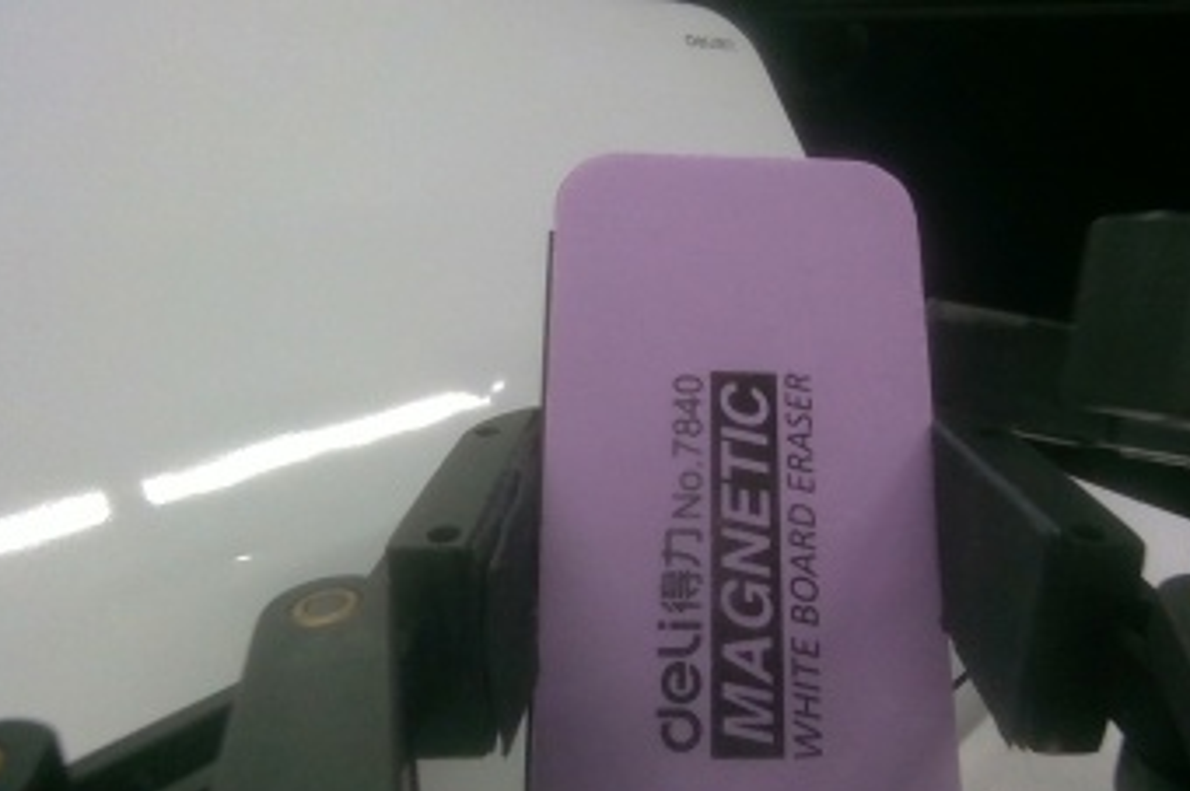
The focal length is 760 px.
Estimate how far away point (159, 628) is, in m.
0.168
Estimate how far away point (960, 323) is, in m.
0.155
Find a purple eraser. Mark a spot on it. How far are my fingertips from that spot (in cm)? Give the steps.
Where the fingertips would meet: pixel (723, 470), depth ≈ 11.4 cm
Purple eraser: pixel (743, 698), depth ≈ 8.3 cm
Forward = object depth − fingertip depth = 8.3 − 11.4 = -3.1 cm
Right of the fingertips ≈ 0.0 cm
Down from the fingertips ≈ 2.3 cm
Distance = √(forward² + right² + down²) = √((-3.1)² + 0.0² + 2.3²) = 3.9 cm
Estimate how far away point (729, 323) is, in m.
0.092
